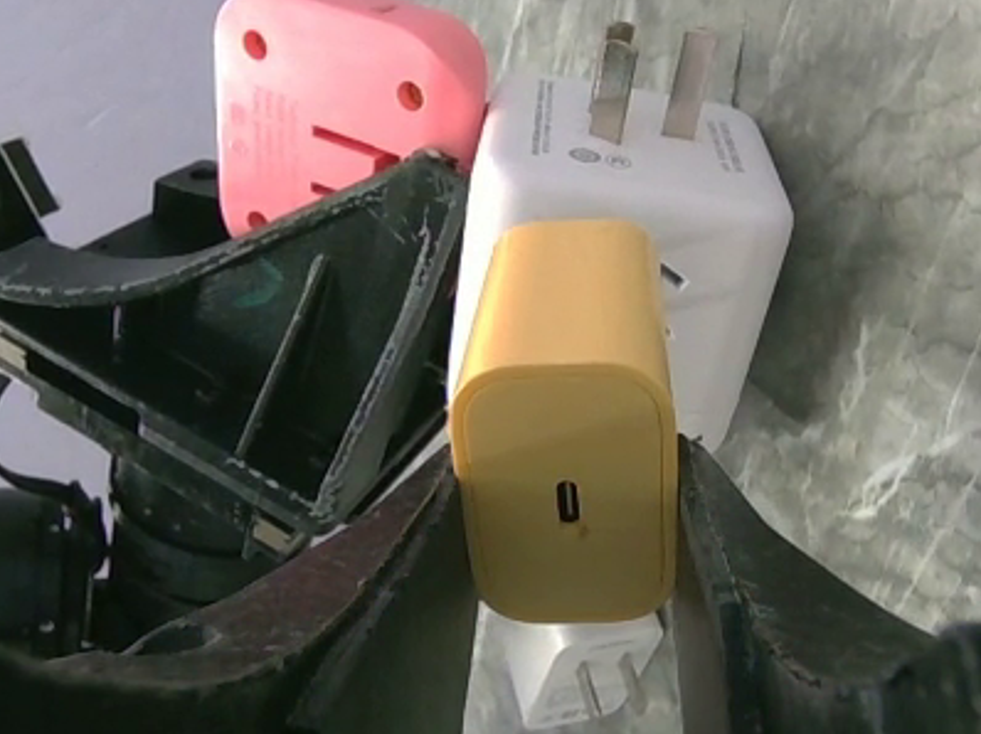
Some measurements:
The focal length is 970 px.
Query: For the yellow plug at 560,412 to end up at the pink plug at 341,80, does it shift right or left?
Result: left
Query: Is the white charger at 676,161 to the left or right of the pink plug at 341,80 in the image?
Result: right
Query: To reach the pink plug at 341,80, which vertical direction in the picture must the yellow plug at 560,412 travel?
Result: up
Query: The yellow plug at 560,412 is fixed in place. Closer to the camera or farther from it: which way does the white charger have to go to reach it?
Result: closer
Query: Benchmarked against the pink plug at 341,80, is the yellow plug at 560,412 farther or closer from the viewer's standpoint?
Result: closer
